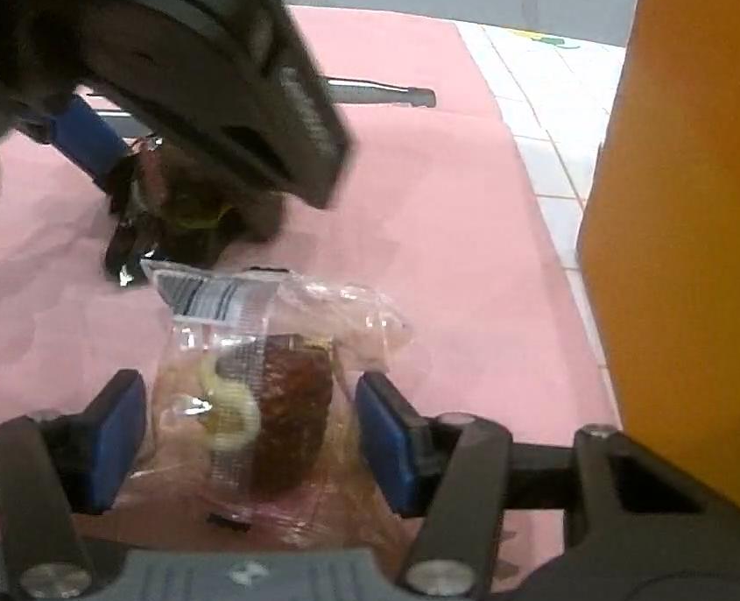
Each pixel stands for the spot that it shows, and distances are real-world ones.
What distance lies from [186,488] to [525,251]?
0.149 metres

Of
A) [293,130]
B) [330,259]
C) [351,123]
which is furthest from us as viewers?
[351,123]

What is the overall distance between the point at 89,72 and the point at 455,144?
18.5 centimetres

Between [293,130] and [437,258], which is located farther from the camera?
[437,258]

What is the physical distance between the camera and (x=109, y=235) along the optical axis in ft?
0.684

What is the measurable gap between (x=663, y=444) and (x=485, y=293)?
8.2cm

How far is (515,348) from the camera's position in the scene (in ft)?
0.626

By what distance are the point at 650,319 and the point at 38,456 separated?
0.142 metres

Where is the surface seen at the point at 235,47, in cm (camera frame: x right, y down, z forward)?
(-2.3, -4.4, 10.7)

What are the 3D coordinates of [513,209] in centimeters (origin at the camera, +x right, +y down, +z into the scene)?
(5.5, -3.3, 24.6)

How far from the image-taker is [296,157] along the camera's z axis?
0.143 m

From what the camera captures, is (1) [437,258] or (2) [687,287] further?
(1) [437,258]

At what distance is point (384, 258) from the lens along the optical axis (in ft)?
0.704

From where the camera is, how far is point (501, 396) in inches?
6.91

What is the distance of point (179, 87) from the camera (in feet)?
0.401

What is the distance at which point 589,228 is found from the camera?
0.710ft

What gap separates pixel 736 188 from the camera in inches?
4.60

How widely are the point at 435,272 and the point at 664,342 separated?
8.4 cm

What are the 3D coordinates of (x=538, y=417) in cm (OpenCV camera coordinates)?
(4.5, 3.1, 17.1)

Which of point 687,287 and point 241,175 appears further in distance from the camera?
point 241,175

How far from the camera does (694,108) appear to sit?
0.448 feet

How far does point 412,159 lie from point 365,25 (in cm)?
18.4

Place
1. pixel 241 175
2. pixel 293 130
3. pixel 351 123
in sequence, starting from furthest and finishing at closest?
pixel 351 123, pixel 241 175, pixel 293 130
